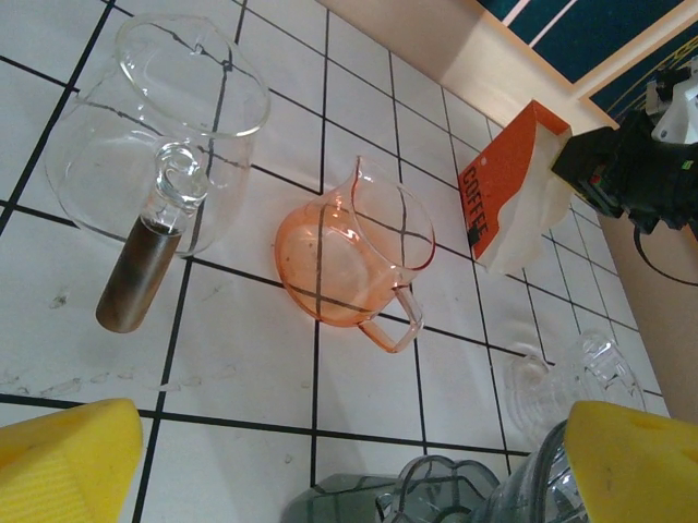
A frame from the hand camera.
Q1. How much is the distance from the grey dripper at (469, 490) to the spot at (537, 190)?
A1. 12.5 inches

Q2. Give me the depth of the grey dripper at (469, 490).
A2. 8.0 inches

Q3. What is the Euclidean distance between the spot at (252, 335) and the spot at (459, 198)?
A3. 13.2 inches

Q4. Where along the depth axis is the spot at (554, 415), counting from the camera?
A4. 15.9 inches

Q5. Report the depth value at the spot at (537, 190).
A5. 16.8 inches

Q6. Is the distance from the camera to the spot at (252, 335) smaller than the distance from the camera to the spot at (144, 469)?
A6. No

